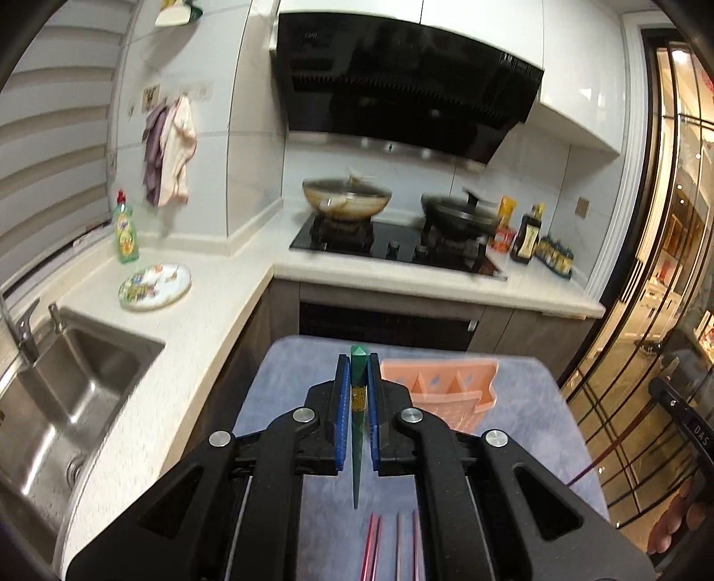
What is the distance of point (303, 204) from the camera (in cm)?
125.4

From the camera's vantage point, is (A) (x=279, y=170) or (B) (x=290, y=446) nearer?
(B) (x=290, y=446)

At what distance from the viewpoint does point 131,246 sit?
622 mm

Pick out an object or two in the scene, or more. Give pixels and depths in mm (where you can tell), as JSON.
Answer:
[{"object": "green soap bottle", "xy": [126, 233], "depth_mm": 590}, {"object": "white counter", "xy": [201, 322], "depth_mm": 488}, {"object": "patterned plate", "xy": [155, 286], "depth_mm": 544}, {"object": "green chopstick", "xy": [357, 452]}, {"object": "steel sink", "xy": [67, 402]}, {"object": "pink plastic utensil holder", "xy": [441, 393]}]

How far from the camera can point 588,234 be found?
0.942 m

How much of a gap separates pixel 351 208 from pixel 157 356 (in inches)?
27.07

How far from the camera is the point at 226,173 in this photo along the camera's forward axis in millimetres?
629

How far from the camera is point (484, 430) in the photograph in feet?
1.397

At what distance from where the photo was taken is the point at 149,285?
1.768 feet

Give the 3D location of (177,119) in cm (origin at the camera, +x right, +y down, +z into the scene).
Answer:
(-47.2, -44.6, 50.1)

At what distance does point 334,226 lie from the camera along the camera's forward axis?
3.230 ft

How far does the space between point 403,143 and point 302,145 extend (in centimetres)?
44.9

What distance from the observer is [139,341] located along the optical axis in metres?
0.402

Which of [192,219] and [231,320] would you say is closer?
[231,320]

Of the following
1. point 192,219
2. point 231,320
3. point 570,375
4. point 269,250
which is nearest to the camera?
point 231,320

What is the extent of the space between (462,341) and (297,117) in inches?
42.45

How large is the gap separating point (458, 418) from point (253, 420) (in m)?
0.332

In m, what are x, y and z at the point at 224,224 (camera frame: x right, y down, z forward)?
(-0.379, -0.187, 0.703)
